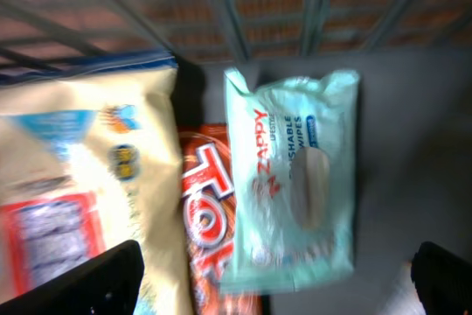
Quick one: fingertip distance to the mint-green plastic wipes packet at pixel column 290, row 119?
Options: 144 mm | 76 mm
76 mm
